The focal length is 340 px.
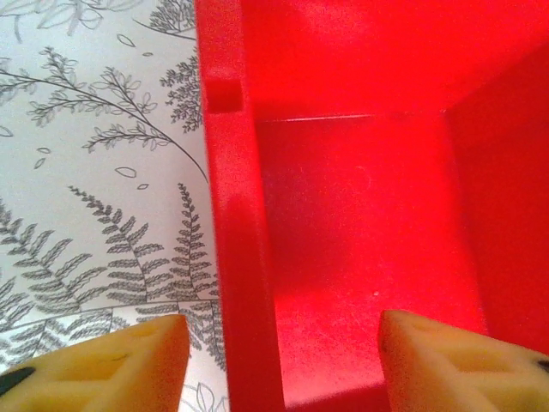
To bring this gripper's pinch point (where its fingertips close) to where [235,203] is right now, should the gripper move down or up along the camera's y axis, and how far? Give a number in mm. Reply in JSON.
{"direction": "up", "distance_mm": 35}

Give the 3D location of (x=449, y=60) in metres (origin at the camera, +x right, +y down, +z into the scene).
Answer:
(0.056, -0.047, 0.108)

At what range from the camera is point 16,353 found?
4.91 inches

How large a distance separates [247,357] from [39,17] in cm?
16.9

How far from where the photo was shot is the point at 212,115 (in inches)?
2.56

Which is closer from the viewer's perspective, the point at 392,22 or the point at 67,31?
the point at 392,22

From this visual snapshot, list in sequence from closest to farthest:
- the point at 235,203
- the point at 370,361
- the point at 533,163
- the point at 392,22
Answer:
1. the point at 235,203
2. the point at 392,22
3. the point at 533,163
4. the point at 370,361

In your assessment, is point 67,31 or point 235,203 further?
point 67,31

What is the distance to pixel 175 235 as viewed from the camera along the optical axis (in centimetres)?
13.8

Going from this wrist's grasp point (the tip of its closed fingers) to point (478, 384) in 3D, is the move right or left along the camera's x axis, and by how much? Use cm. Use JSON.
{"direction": "right", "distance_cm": 3.3}

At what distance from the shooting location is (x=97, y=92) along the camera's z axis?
0.467 ft

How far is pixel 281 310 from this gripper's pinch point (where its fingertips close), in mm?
42

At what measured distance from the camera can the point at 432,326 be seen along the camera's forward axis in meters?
0.079

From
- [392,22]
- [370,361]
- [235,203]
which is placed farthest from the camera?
[370,361]

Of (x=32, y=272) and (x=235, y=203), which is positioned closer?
(x=235, y=203)

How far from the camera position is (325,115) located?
0.480 ft

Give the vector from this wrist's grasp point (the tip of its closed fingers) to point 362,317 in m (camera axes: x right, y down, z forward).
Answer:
(0.034, 0.012, 0.045)

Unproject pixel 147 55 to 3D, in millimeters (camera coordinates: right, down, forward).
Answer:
(-57, -67, 147)

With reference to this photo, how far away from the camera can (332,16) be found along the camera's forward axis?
8.2 centimetres

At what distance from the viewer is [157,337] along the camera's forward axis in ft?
0.251

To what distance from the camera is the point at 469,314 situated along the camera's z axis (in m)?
0.144

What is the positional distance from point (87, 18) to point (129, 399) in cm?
15.7

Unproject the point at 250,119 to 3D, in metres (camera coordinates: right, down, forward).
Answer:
(-0.005, -0.017, 0.065)

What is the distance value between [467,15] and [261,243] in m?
0.083

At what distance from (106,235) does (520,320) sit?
0.166 metres

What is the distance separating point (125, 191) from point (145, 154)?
0.018 m

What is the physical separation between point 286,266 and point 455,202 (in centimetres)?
8.2
